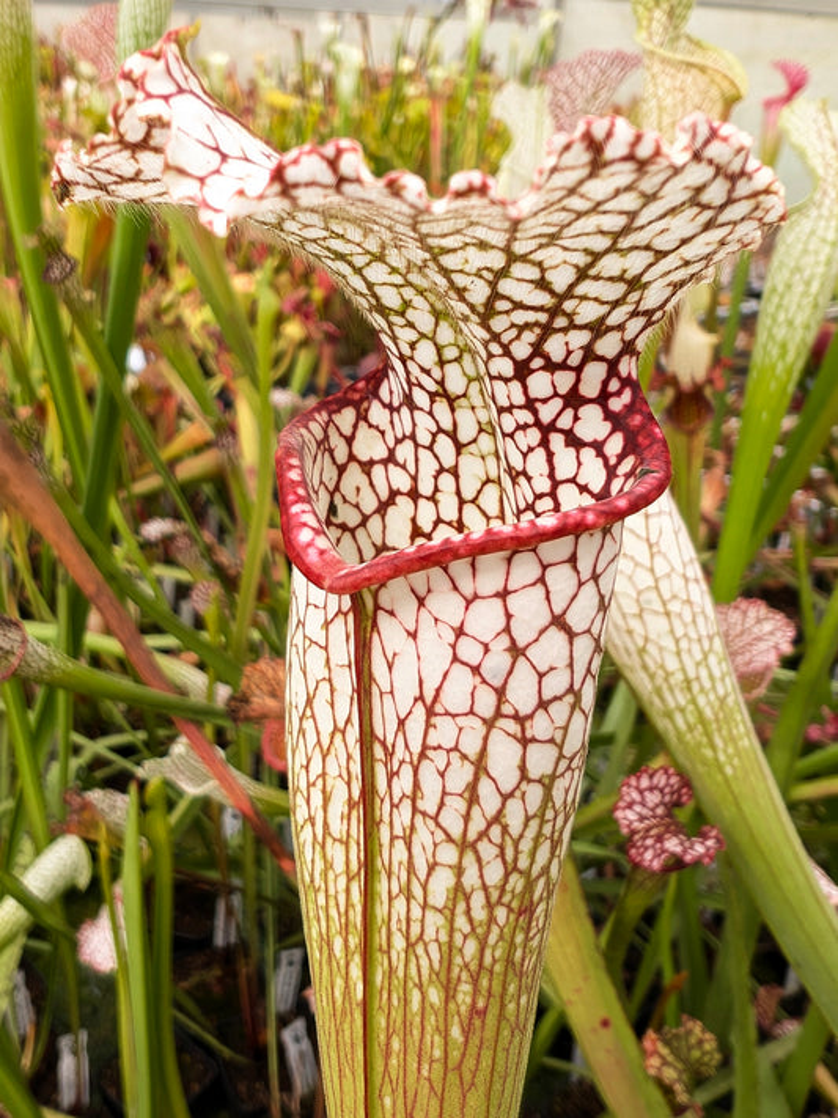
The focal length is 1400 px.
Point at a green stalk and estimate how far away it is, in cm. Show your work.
Pixel: (261, 474)
Edge pixels: (242, 659), (268, 275)
Size in the image = √((268 − 242)² + (659 − 275)²) = 385 px
Real size ≈ 13.0 cm
Distance from the camera = focal length × real size ÷ size in the image = 1400 × 13.0 ÷ 385 = 47.3 cm
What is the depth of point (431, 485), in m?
0.372
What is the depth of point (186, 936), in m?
0.585
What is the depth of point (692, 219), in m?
0.295
